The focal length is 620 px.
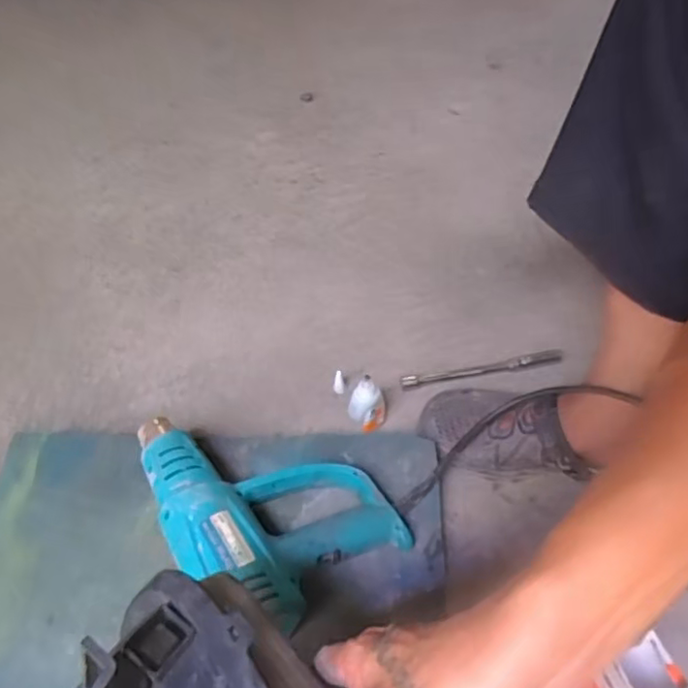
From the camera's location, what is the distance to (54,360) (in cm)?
77.6

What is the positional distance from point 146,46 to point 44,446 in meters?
1.025

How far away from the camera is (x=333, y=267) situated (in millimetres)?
865

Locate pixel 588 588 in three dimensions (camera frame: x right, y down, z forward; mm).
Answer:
(103, 103, 262)

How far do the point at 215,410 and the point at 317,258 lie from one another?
27.0 centimetres

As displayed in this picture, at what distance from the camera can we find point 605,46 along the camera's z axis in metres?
0.523

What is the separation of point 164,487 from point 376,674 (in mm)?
335

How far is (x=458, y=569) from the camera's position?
2.012ft

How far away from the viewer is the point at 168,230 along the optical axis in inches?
36.45

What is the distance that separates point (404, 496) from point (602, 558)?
35.6 centimetres

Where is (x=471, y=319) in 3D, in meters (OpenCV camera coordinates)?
(0.166, -0.032, 0.811)

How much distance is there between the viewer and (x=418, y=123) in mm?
1072

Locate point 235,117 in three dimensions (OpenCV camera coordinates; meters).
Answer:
(-0.195, -0.409, 1.124)

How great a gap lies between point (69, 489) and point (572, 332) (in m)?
0.603

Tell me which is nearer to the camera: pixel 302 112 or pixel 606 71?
pixel 606 71

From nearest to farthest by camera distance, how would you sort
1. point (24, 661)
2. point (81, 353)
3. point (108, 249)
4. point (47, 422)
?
point (24, 661), point (47, 422), point (81, 353), point (108, 249)

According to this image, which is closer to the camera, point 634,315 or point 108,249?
point 634,315

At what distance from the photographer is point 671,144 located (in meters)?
0.476

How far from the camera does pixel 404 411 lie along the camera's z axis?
2.357ft

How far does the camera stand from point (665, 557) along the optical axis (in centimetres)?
26.7

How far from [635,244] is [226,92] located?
3.072 feet

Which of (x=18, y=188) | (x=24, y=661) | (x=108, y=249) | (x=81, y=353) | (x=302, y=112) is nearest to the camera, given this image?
(x=24, y=661)

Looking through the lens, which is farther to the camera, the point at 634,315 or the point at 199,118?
the point at 199,118
